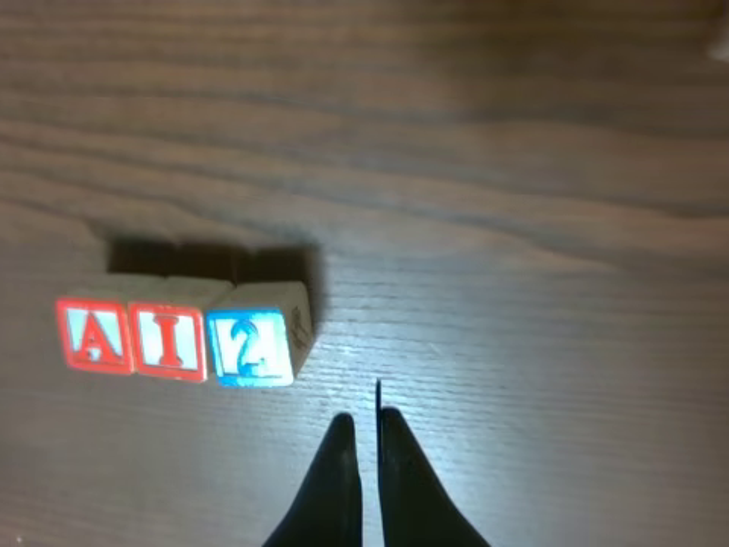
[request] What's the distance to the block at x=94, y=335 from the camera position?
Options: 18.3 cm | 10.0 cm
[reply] 18.3 cm
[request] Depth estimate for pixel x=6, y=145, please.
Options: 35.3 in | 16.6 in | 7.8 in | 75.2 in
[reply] 7.8 in
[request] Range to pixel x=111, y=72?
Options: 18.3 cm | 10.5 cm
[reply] 18.3 cm
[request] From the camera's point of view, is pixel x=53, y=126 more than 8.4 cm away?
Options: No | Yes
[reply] Yes
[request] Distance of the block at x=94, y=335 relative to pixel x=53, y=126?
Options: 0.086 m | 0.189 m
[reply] 0.086 m
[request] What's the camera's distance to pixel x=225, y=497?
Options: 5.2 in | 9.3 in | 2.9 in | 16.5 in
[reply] 9.3 in
